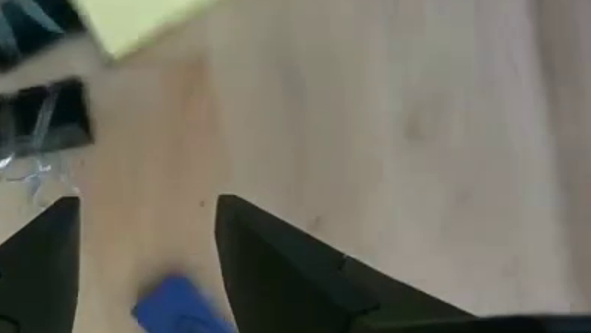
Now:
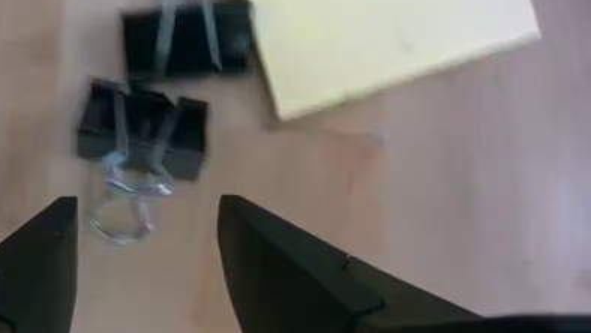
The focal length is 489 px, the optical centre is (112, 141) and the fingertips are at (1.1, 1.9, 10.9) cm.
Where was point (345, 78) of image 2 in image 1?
[158, 7]
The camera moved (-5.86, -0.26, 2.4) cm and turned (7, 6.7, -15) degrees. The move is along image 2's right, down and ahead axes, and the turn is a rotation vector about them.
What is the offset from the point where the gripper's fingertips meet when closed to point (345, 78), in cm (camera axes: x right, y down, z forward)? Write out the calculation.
Match in image 1: (158, 7)
Lens distortion: small
Without the rotation = (158, 7) rotated by (-7, -6.7, 15) degrees = (125, 78)
Shift in x = 125 - 345 = -220 px
Pixels from centre = 125 - 112 = 13 px
Depth = (focal length · move right - pixels from centre · move ahead) / shift = (489 · (-5.86) - 13 · 2.4) / (-220) = (-2865.54 - 31.2) / (-220) = -2896.74 / (-220) = 13.2 cm
Right of the camera = (x - centre x) · depth / focal length = (345 - 112) · 13.2 / 489 = 6.3 cm
Down from the camera = (y - centre y) · depth / focal length = (78 - 141) · 13.2 / 489 = -1.7 cm
From the fingertips = (right, down, depth) - fingertips = (6.3, -1.7, 13.2) - (1.1, 1.9, 10.9) = (5.2, -3.6, 2.3) cm
If I closed now, would that point be between the fingertips? no
